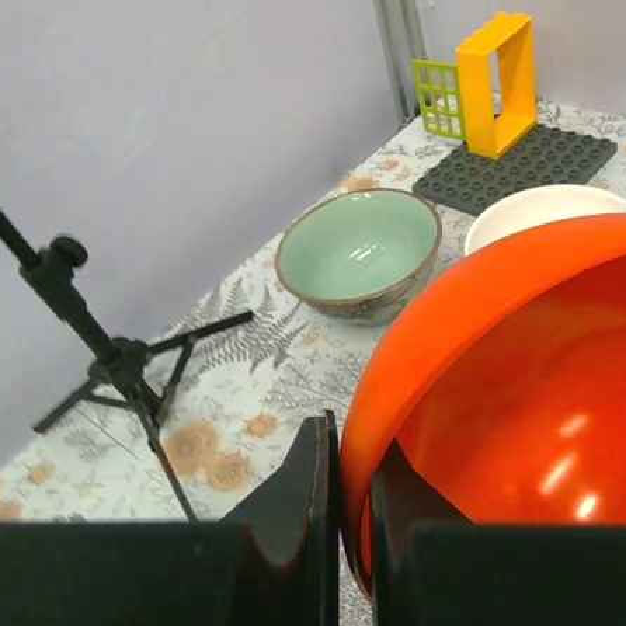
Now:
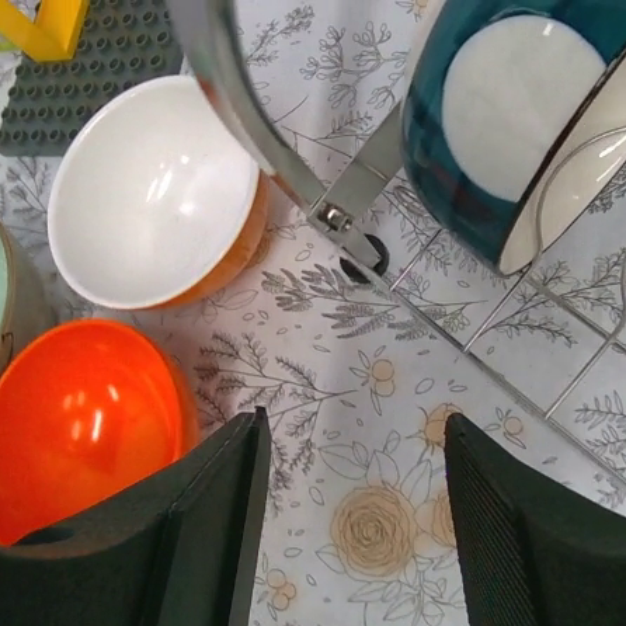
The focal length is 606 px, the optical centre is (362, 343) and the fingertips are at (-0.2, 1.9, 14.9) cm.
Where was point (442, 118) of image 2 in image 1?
out of view
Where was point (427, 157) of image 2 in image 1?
out of view
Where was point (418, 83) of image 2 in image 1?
out of view
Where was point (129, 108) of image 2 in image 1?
[556, 195]
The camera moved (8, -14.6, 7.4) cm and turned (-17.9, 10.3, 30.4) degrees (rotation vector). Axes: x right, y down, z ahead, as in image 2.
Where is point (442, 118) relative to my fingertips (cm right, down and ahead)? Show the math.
Same point in image 1: out of view, so can't triangulate
Depth by eye: about 15.6 cm
Right of the camera = (x - centre x) * depth / focal length = (442 - 362) * 15.6 / 606 = 2.1 cm
Down from the camera = (y - centre y) * depth / focal length = (118 - 343) * 15.6 / 606 = -5.8 cm
From the fingertips = (right, down, depth) - fingertips = (2.1, -5.8, 15.6) - (-0.2, 1.9, 14.9) = (2.3, -7.7, 0.7) cm
Would closing now pinch that exact spot? no
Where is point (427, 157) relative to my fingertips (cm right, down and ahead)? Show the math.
Same point in image 1: out of view, so can't triangulate
Depth by eye: about 16.7 cm
Right of the camera = (x - centre x) * depth / focal length = (427 - 362) * 16.7 / 606 = 1.8 cm
Down from the camera = (y - centre y) * depth / focal length = (157 - 343) * 16.7 / 606 = -5.1 cm
From the fingertips = (right, down, depth) - fingertips = (1.8, -5.1, 16.7) - (-0.2, 1.9, 14.9) = (2.0, -7.0, 1.8) cm
Would closing now pinch that exact spot? no
